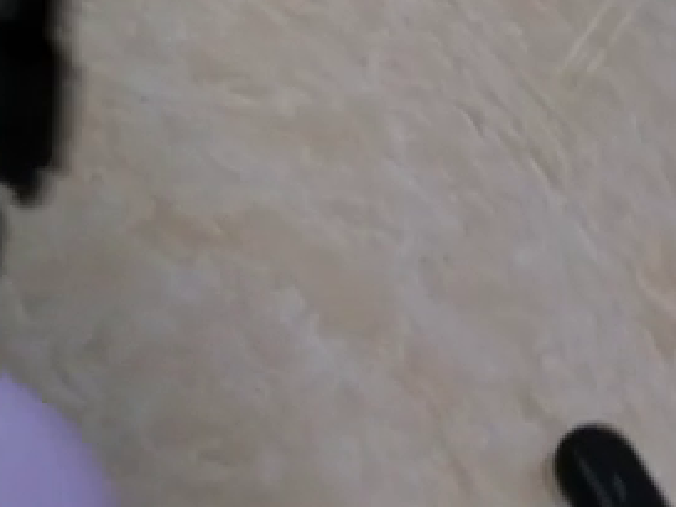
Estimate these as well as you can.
(1) How far away does the point at (x=526, y=236) sit from the point where this was shot (centimetres)? Roughly is fine.
Solution: 62
(2) Which is nearest the camera out of the point at (x=110, y=13) and the point at (x=204, y=490)?
Solution: point at (x=204, y=490)
(3) Calculate the distance from the point at (x=526, y=236) to the point at (x=300, y=181). (in centimetres) Roughly is fine.
Solution: 12
(4) Depth estimate for the point at (x=385, y=337), please. (in centimetres) Roughly is fine.
Solution: 53
(5) For the point at (x=23, y=330) and the point at (x=300, y=181), whose distance to the camera is larger?
Solution: point at (x=300, y=181)
